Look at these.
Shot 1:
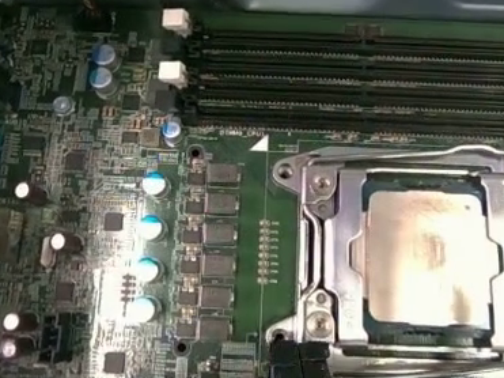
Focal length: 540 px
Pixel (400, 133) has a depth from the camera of nineteen centimetres.
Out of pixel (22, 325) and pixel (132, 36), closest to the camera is pixel (22, 325).
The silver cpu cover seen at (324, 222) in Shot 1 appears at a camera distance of eighteen centimetres.
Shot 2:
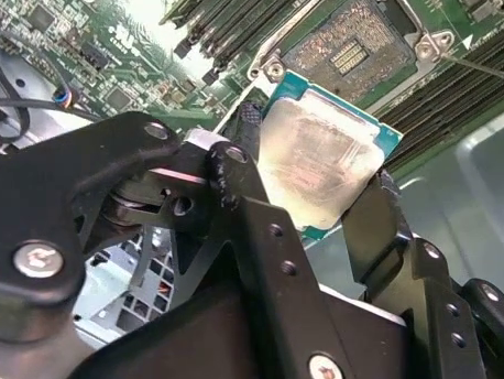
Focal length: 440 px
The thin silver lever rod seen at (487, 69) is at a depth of twenty-four centimetres.
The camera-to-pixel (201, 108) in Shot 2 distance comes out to twenty-seven centimetres.
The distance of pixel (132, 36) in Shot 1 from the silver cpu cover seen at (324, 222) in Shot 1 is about ten centimetres.
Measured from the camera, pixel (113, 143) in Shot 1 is nineteen centimetres away.
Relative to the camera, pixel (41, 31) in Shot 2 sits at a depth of twenty-five centimetres.
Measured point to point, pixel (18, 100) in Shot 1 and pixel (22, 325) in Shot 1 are eight centimetres apart.
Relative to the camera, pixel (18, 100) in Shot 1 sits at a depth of twenty centimetres.
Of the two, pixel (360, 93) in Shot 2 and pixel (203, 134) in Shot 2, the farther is pixel (360, 93) in Shot 2.
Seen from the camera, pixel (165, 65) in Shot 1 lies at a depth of eighteen centimetres.
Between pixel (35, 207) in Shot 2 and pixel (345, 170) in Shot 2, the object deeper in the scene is pixel (345, 170) in Shot 2.
